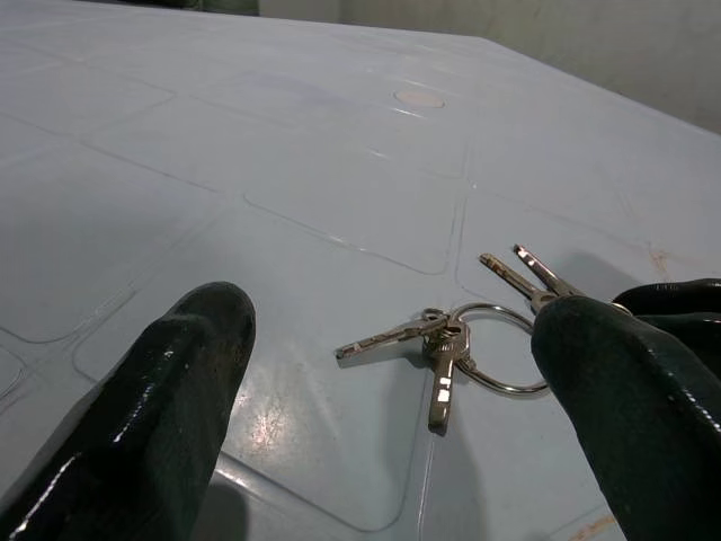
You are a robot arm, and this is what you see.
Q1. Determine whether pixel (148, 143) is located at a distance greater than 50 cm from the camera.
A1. no

